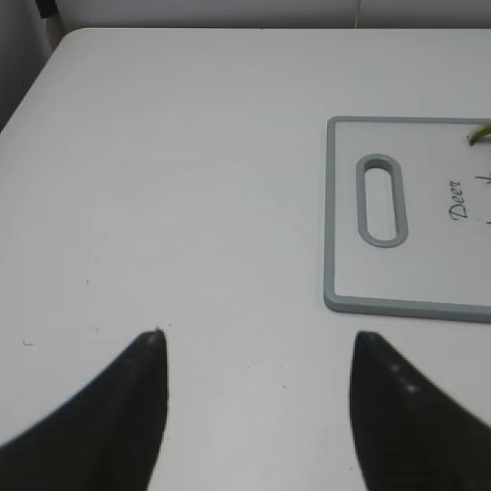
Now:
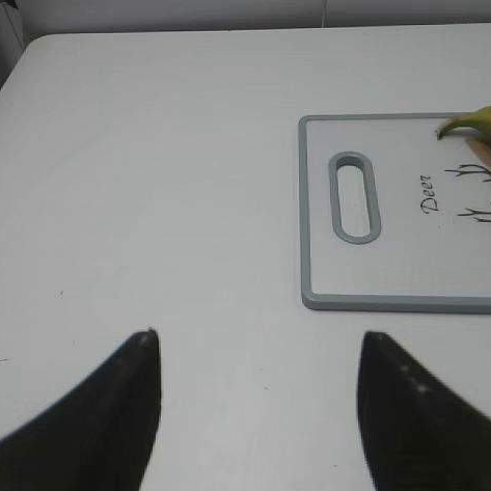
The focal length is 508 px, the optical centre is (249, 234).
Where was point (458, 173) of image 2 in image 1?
[489, 181]
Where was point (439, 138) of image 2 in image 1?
[471, 144]
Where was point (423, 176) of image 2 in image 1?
[452, 182]
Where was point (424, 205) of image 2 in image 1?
[452, 211]
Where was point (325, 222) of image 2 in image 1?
[350, 224]
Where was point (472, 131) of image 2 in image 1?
out of view
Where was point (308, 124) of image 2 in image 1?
[337, 124]
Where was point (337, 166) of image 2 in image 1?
[365, 168]
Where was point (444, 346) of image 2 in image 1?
[468, 355]
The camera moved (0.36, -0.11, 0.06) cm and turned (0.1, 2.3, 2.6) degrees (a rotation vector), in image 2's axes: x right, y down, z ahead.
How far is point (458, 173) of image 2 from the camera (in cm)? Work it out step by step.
Match in image 1: (489, 181)
Lens distortion: small
Without the rotation = (489, 181) rotated by (-0.1, -2.3, -2.6) degrees = (462, 173)
Parallax in x = 462 − 458 = 4 px, too small to triangulate
Estimated depth ≈ 46.9 cm
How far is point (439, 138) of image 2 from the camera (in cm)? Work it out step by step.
Match in image 1: (471, 144)
Lens distortion: small
Without the rotation = (471, 144) rotated by (-0.1, -2.3, -2.6) degrees = (443, 137)
Parallax in x = 443 − 439 = 4 px, too small to triangulate
Estimated depth ≈ 50.2 cm
